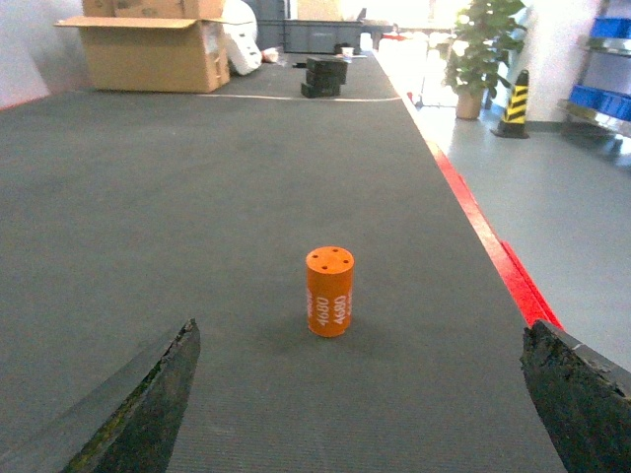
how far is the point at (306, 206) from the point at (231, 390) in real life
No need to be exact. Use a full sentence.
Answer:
The direct distance between the point at (231, 390) and the point at (306, 206) works out to 38cm.
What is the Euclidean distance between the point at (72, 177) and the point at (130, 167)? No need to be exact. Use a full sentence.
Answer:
A string stretched from the point at (72, 177) to the point at (130, 167) would measure 11cm.
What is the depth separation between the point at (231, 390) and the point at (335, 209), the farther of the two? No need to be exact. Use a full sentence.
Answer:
The camera's distance to the point at (335, 209) is greater than its distance to the point at (231, 390) by 32cm.
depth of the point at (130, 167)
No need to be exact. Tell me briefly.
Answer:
The camera depth at the point at (130, 167) is 81cm.
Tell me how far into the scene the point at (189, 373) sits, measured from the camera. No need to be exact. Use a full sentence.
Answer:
The range from the camera to the point at (189, 373) is 9cm.
